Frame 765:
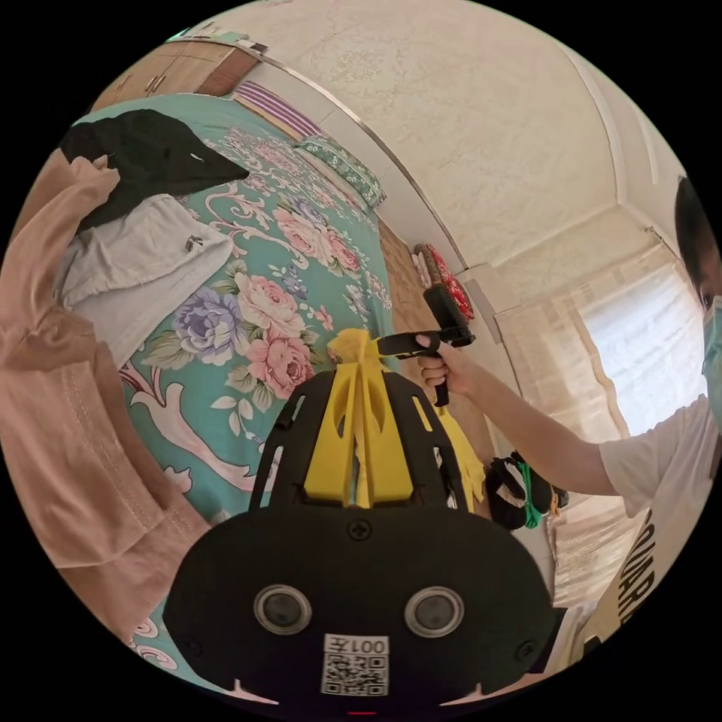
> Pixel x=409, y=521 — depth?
4.9 centimeters
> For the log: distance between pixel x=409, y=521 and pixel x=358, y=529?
1.4 centimeters
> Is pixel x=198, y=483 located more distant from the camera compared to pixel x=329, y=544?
Yes
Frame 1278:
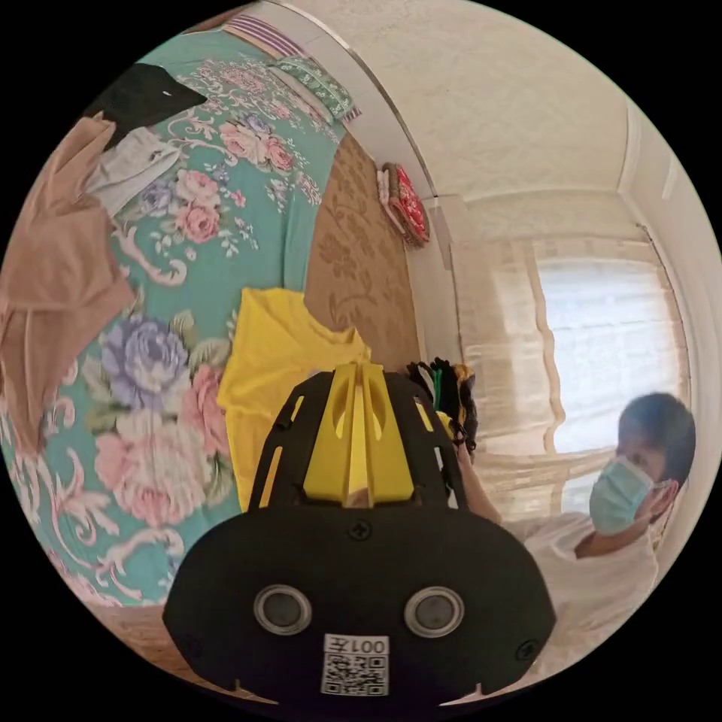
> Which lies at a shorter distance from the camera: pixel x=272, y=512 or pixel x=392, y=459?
Pixel x=272, y=512
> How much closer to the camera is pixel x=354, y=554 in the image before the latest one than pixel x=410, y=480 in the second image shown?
2.4 centimeters
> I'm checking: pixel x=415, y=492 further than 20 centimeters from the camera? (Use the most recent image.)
No
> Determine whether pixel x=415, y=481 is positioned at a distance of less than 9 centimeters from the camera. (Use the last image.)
Yes
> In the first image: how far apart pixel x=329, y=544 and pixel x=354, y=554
0.7 centimeters
